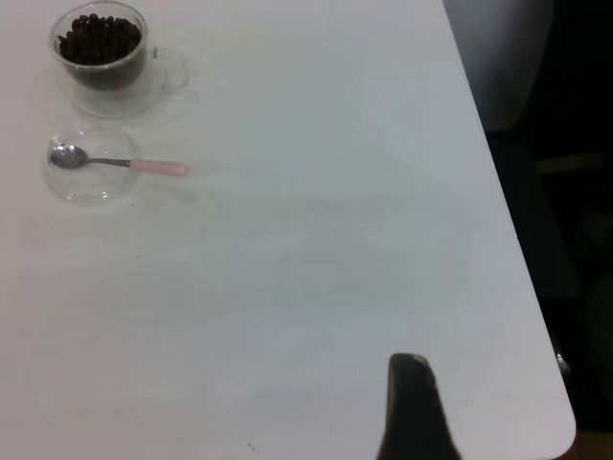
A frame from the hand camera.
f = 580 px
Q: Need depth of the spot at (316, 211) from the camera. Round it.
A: 54cm
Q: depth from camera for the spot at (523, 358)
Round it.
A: 48cm
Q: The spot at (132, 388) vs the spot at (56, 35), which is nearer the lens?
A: the spot at (132, 388)
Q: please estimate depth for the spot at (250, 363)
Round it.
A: 46cm
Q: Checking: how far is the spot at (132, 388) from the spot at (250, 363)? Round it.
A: 9cm
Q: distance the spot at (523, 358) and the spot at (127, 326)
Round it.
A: 32cm
